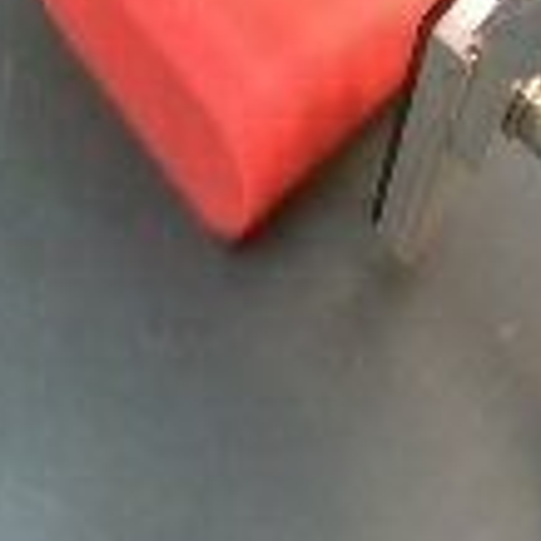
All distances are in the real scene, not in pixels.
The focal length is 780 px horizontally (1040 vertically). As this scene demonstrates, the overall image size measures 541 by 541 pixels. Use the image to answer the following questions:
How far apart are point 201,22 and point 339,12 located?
2.5 cm

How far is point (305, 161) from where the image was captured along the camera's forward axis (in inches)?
5.25

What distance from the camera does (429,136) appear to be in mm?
125

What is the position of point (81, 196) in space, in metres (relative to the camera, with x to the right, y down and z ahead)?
(-0.035, -0.010, 0.140)

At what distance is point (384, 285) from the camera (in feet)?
0.466

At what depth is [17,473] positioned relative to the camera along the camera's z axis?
0.387 ft

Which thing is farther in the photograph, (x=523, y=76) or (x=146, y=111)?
(x=146, y=111)

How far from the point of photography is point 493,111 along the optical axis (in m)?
0.116

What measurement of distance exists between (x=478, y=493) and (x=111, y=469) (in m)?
0.058

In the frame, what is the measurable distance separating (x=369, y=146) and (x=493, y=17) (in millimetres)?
47

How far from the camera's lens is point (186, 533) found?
0.119 metres

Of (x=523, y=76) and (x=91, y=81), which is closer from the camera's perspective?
(x=523, y=76)

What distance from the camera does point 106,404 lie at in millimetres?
125

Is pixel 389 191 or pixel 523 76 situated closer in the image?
pixel 523 76

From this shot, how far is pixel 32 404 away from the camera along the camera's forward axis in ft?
0.402

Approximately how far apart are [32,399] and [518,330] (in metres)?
0.084

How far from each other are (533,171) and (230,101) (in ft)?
0.223

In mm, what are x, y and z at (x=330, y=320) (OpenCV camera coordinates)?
(10, 6, 138)

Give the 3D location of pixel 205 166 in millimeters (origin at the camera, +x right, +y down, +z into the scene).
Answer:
(-11, -13, 131)

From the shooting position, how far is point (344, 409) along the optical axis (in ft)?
0.431

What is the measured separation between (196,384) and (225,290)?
0.014 m
